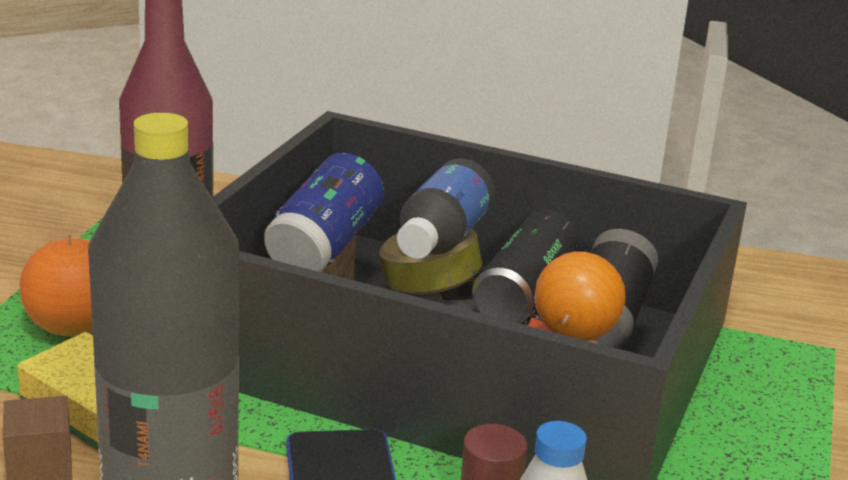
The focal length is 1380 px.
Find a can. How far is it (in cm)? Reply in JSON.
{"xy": [430, 267], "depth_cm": 114.7}
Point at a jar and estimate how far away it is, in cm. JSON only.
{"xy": [325, 213], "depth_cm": 113.1}
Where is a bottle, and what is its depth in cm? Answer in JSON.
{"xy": [165, 319], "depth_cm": 79.2}
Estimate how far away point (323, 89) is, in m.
2.271
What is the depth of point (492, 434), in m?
0.957
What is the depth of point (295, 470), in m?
0.996
